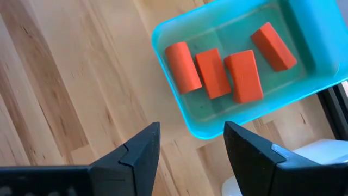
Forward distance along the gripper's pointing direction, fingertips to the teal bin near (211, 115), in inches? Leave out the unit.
5.0

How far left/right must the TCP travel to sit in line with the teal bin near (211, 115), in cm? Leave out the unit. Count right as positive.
3.6

